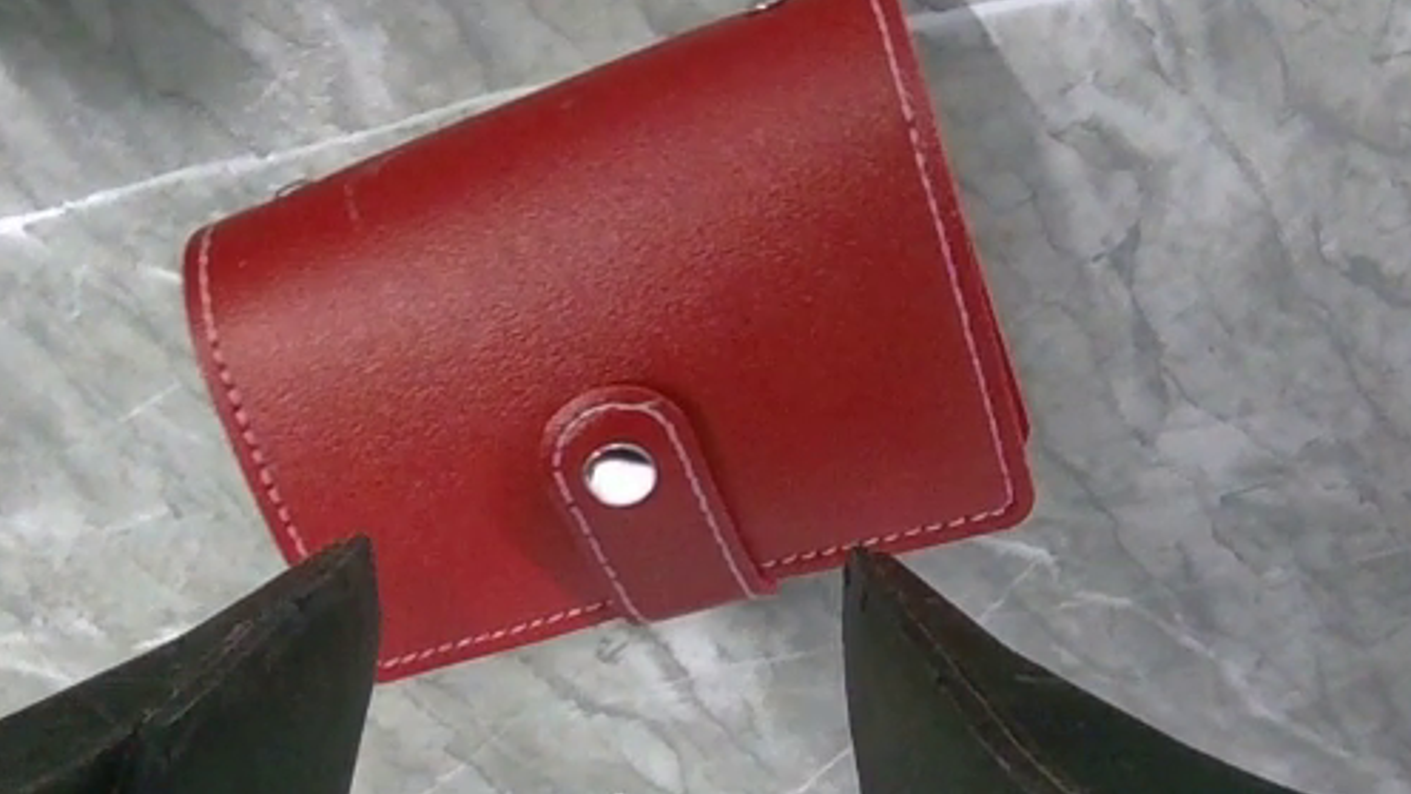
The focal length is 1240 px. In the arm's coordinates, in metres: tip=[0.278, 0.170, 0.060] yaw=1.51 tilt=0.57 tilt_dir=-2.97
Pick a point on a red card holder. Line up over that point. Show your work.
Red card holder: pixel (604, 425)
Where the gripper would land: (630, 512)
Gap right in the image ≈ -0.004 m
Gap up in the image ≈ 0.013 m
Image right, in the arm's axes = (cos(yaw), sin(yaw)) = (cos(1.51), sin(1.51)) = (0.061, 0.998)
Image up, in the arm's axes = (-sin(yaw), cos(yaw)) = (-0.998, 0.061)
Move = gap right × image right + gap up × image up = -0.004 × (0.061, 0.998) + 0.013 × (-0.998, 0.061) = (-0.013, -0.003) m
New position = tip + move = (0.278, 0.170) + (-0.013, -0.003) = (0.265, 0.167) m
Distance to move = √((-0.013)² + (-0.003)²) = 0.013 m
Already lined up (within 0.02 m)? 0.013 < 0.02, so yes
